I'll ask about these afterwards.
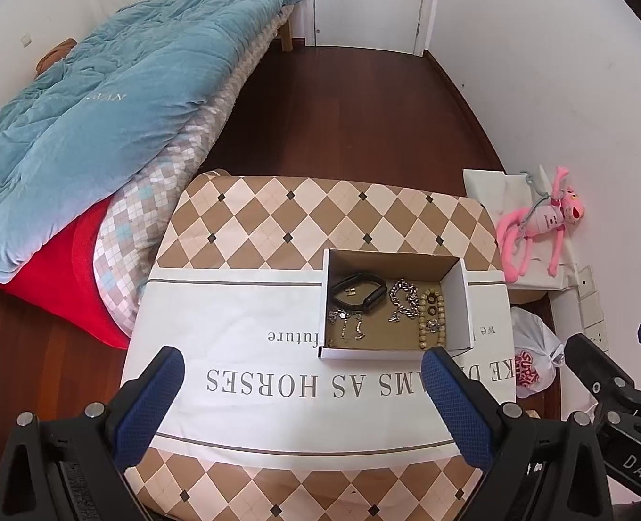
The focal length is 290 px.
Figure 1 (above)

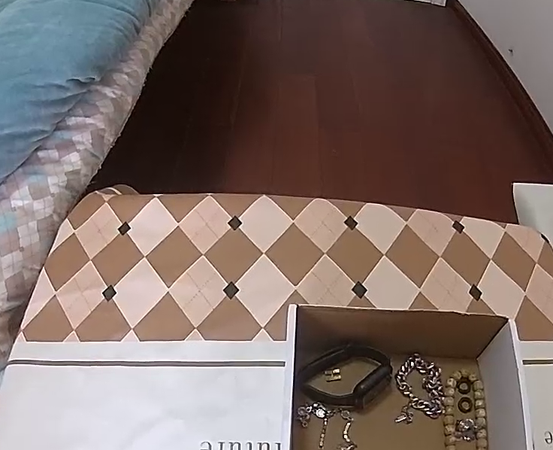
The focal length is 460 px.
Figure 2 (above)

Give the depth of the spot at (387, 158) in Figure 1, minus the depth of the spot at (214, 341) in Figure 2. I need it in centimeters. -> 79.4
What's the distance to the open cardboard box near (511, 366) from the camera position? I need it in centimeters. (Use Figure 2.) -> 31.5
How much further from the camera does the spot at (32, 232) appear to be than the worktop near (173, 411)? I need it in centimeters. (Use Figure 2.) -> 15.0
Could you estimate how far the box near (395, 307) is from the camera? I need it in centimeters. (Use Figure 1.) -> 38.7
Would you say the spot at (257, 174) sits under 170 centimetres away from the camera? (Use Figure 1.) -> Yes
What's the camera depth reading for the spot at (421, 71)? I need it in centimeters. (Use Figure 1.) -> 168.6
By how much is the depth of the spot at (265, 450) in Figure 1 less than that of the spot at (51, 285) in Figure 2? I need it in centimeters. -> 14.7
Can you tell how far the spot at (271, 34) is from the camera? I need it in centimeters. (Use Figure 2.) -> 181.0
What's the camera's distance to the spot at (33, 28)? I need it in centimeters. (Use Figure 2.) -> 54.2
